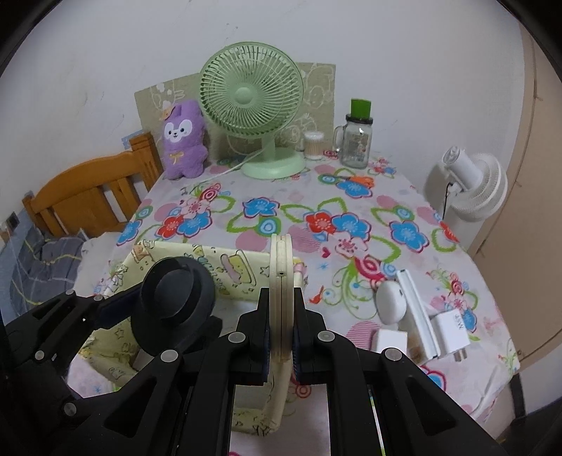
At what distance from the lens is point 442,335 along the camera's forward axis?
7.44 inches

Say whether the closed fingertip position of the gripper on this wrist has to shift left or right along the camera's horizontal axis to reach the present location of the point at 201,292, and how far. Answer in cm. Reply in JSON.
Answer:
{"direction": "left", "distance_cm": 4.8}

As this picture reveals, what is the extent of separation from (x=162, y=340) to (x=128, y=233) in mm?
396

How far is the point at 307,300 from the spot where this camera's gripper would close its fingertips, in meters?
0.151

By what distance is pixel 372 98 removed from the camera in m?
0.512

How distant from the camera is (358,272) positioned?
296 mm

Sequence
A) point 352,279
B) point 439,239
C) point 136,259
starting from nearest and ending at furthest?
1. point 136,259
2. point 352,279
3. point 439,239

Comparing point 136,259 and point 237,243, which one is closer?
point 136,259

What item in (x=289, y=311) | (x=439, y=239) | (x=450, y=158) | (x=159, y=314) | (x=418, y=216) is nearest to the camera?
(x=289, y=311)

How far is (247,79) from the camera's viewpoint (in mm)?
312

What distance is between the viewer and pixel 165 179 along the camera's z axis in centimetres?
55.8

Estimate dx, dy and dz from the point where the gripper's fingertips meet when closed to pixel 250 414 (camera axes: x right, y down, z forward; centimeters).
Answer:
(-2.4, 10.2, 0.1)

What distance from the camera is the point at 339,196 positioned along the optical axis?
0.436 meters

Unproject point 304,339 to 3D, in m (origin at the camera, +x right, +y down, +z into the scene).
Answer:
(0.010, 0.038, 0.078)

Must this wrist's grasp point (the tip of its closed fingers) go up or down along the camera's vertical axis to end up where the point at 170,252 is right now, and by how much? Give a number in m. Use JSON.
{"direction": "up", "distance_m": 0.023}

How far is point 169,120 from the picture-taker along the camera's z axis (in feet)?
1.552

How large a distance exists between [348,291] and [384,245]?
115 mm

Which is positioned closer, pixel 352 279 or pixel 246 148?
pixel 352 279

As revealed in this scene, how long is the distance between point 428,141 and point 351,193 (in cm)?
50.2

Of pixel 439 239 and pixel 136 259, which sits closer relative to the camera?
pixel 136 259

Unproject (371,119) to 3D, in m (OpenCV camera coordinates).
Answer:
(0.228, -0.299, 0.440)

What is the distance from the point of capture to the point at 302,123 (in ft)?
1.884

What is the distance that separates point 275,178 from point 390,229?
0.287 meters

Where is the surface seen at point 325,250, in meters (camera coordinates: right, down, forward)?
(0.072, 0.015, 0.328)

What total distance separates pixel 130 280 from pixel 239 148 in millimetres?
526

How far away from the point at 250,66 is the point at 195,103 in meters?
0.259

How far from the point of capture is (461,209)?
562 millimetres
